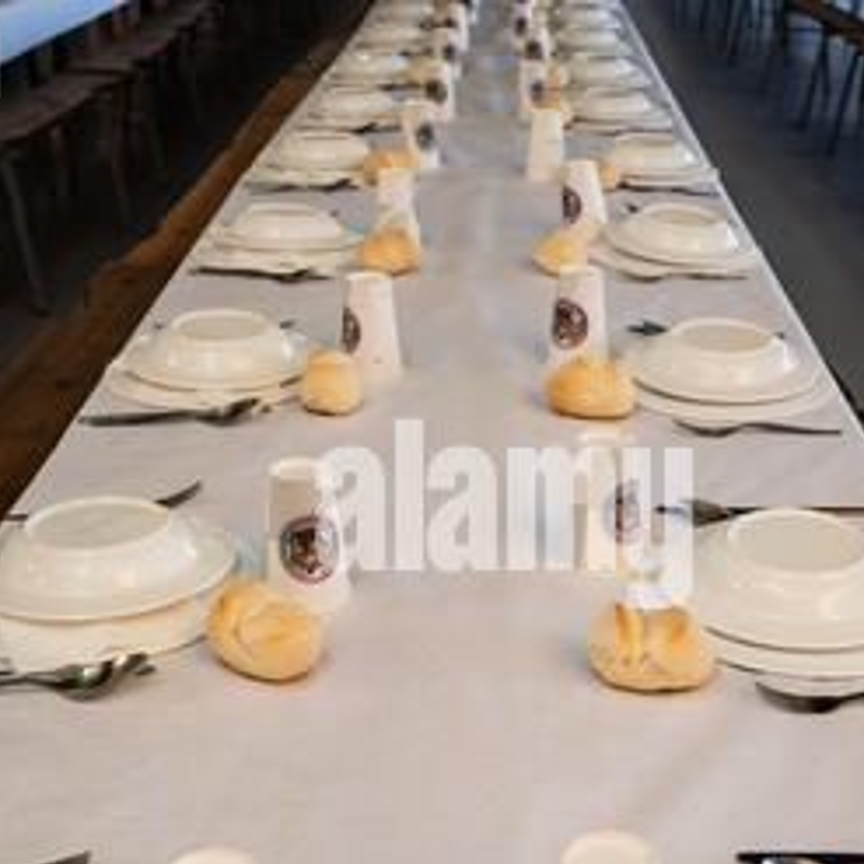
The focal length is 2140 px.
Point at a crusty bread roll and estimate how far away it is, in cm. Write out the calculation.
Pixel: (648, 648)
Endpoints: (589, 638), (711, 659)
Span in the image = √((711 - 589)² + (659 - 638)²) = 124 px
Actual span ≈ 9.0 cm
Depth = focal length × actual span / span in the image = 2140 × 9.0 / 124 = 155.3 cm
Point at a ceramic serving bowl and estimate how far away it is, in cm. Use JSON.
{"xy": [806, 582], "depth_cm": 161.0}
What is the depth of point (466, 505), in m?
1.869
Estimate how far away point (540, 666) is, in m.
1.605
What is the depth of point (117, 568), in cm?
162.9
